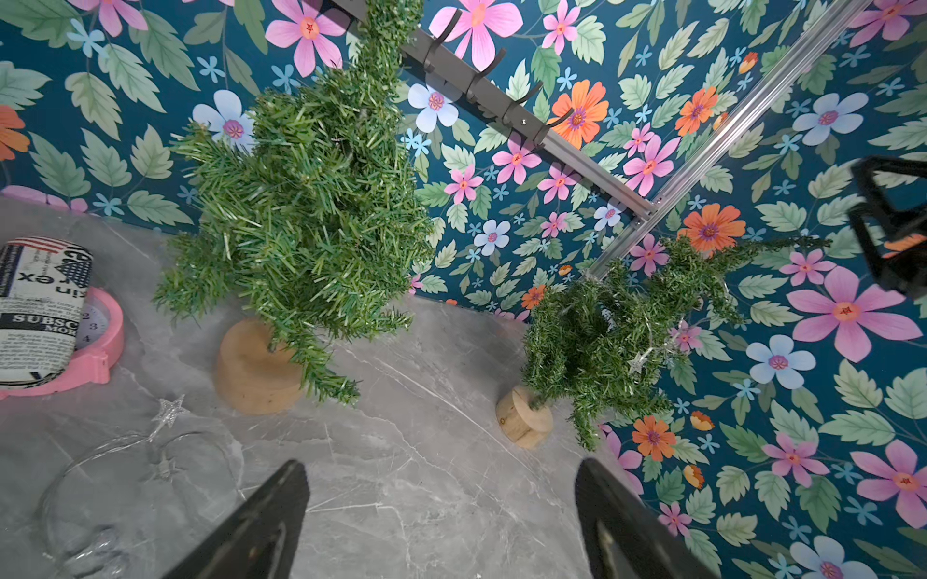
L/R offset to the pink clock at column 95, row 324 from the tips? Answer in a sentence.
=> It comes to 359 mm left.
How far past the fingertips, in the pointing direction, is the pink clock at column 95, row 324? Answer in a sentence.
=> It's 218 mm.
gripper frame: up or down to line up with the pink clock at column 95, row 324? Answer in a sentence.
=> You'd move down.
